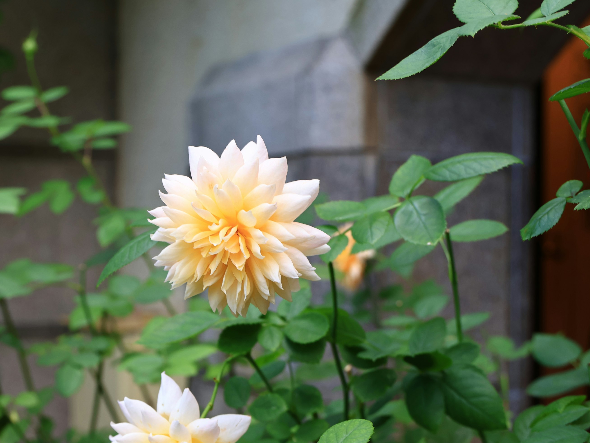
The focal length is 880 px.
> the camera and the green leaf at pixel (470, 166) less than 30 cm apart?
Nope
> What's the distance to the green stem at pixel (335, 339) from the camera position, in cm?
63.8 cm
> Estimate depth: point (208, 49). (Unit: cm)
140.4 cm
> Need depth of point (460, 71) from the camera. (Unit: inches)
44.8 in
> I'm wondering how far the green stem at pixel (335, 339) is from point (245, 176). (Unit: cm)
16.3 cm
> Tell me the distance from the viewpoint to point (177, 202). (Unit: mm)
534 mm
